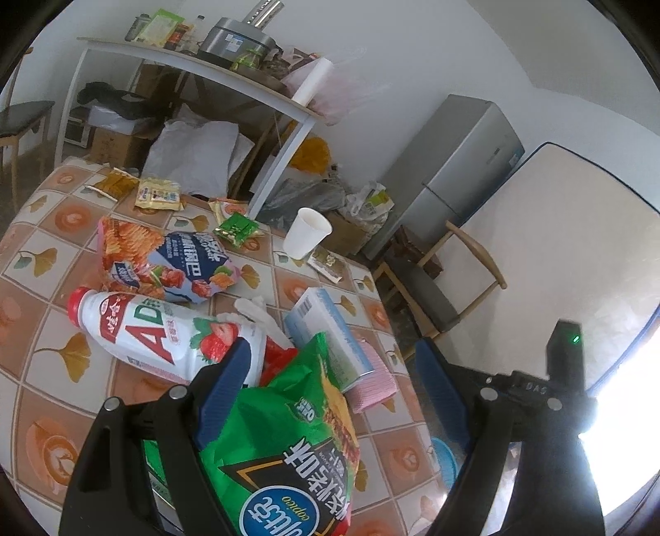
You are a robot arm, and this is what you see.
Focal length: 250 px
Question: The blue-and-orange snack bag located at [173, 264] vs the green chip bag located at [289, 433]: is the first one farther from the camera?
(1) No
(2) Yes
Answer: (2)

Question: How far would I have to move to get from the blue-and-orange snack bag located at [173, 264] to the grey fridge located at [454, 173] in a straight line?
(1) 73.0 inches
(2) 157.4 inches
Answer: (1)

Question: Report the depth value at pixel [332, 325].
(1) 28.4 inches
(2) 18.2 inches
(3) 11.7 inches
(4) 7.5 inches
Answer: (3)

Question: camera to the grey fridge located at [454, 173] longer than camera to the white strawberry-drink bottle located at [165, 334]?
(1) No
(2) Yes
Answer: (2)

